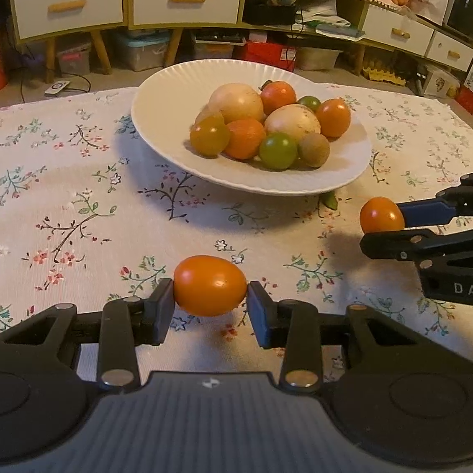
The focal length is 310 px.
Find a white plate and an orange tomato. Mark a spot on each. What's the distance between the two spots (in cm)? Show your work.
White plate: pixel (169, 99), depth ≈ 26.8 cm
Orange tomato: pixel (209, 286), depth ≈ 14.1 cm
Difference across the image ≈ 14.2 cm
Depth difference = 26.8 - 14.1 = 12.7 cm
Distance = √(difference across the image² + depth difference²) = √(14.2² + 12.7²) = 19.1 cm
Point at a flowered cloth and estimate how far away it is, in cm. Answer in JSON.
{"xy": [55, 205], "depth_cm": 21.3}
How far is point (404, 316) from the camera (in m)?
0.182
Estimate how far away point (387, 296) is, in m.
0.193
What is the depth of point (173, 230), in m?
0.214
